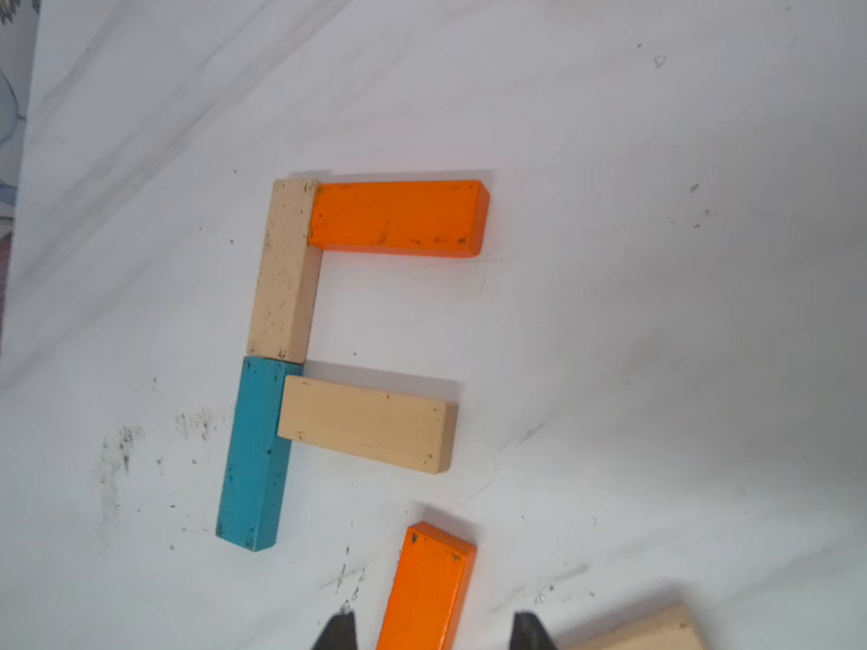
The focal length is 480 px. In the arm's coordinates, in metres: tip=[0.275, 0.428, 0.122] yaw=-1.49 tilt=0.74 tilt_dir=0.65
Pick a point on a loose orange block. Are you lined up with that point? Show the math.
Loose orange block: at (416, 645)
Spot straight below the gripper: (551, 547)
Offset right in the picture: about -0.054 m
Offset up in the picture: about -0.040 m
Picture right, in the arm's axes = (cos(yaw), sin(yaw)) = (cos(-1.49), sin(-1.49)) = (0.081, -0.997)
Picture up, in the arm's axes = (-sin(yaw), cos(yaw)) = (0.997, 0.081)
Move = offset right * picture right + offset up * picture up = -0.054 * (0.081, -0.997) + (-0.040) * (0.997, 0.081) = (-0.044, 0.051) m
Goal = tip + move = (0.275, 0.428) + (-0.044, 0.051) = (0.231, 0.479) m
Length of the move = sqrt((-0.044)^2 + 0.051^2) = 0.067 m
Lined up (within 0.02 m)? 0.067 >= 0.02, so no
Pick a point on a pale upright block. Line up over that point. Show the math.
Pale upright block: at (286, 270)
Spot straight below the gripper: (551, 547)
Offset right in the picture: about -0.128 m
Offset up in the picture: about 0.119 m
Picture right, in the arm's axes = (cos(yaw), sin(yaw)) = (cos(-1.49), sin(-1.49)) = (0.081, -0.997)
Picture up, in the arm's axes = (-sin(yaw), cos(yaw)) = (0.997, 0.081)
Move = offset right * picture right + offset up * picture up = -0.128 * (0.081, -0.997) + 0.119 * (0.997, 0.081) = (0.108, 0.137) m
Goal = tip + move = (0.275, 0.428) + (0.108, 0.137) = (0.383, 0.565) m
Length of the move = sqrt(0.108^2 + 0.137^2) = 0.174 m
Lined up already (within 0.02 m)? 0.174 >= 0.02, so no
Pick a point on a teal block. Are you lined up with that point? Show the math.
Teal block: at (254, 456)
Spot straight below the gripper: (551, 547)
Offset right in the picture: about -0.145 m
Offset up in the picture: about 0.031 m
Picture right, in the arm's axes = (cos(yaw), sin(yaw)) = (cos(-1.49), sin(-1.49)) = (0.081, -0.997)
Picture up, in the arm's axes = (-sin(yaw), cos(yaw)) = (0.997, 0.081)
Move = offset right * picture right + offset up * picture up = -0.145 * (0.081, -0.997) + 0.031 * (0.997, 0.081) = (0.019, 0.147) m
Goal = tip + move = (0.275, 0.428) + (0.019, 0.147) = (0.294, 0.575) m
Length of the move = sqrt(0.019^2 + 0.147^2) = 0.148 m
Lined up (within 0.02 m)? 0.148 >= 0.02, so no
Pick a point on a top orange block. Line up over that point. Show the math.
Top orange block: at (397, 217)
Spot straight below the gripper: (551, 547)
Offset right in the picture: about -0.063 m
Offset up in the picture: about 0.134 m
Picture right, in the arm's axes = (cos(yaw), sin(yaw)) = (cos(-1.49), sin(-1.49)) = (0.081, -0.997)
Picture up, in the arm's axes = (-sin(yaw), cos(yaw)) = (0.997, 0.081)
Move = offset right * picture right + offset up * picture up = -0.063 * (0.081, -0.997) + 0.134 * (0.997, 0.081) = (0.128, 0.074) m
Goal = tip + move = (0.275, 0.428) + (0.128, 0.074) = (0.403, 0.502) m
Length of the move = sqrt(0.128^2 + 0.074^2) = 0.148 m
Lined up already (within 0.02 m)? 0.148 >= 0.02, so no
